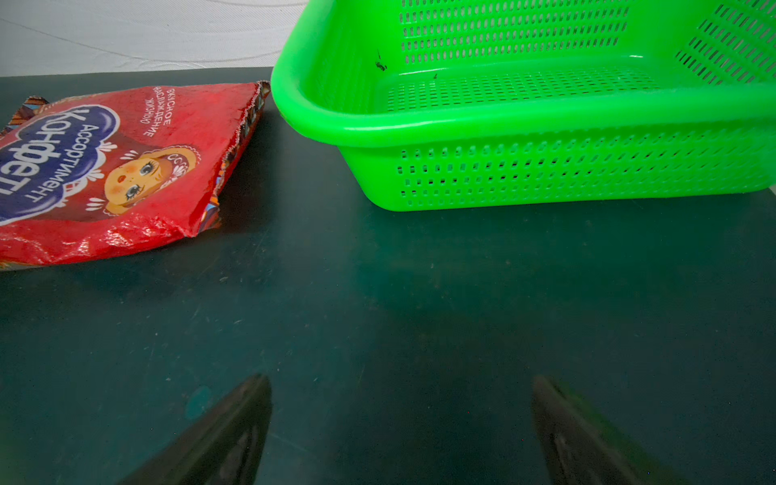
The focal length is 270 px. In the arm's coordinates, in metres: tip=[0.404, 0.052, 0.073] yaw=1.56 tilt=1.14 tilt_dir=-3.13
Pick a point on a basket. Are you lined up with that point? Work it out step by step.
Basket: at (546, 122)
Where the gripper would land if it went straight down: (400, 419)
Error right in the picture ≈ 0.078 m
Error up in the picture ≈ 0.109 m
Picture right, in the arm's axes = (cos(yaw), sin(yaw)) = (cos(1.56), sin(1.56)) = (0.011, 1.000)
Picture up, in the arm's axes = (-sin(yaw), cos(yaw)) = (-1.000, 0.011)
Move = error right · picture right + error up · picture up = 0.078 · (0.011, 1.000) + 0.109 · (-1.000, 0.011) = (-0.108, 0.079) m
Goal = tip + move = (0.404, 0.052) + (-0.108, 0.079) = (0.296, 0.131) m
Distance to move = √((-0.108)² + 0.079²) = 0.134 m
Lined up (within 0.02 m)? 0.134 ≥ 0.02, so no
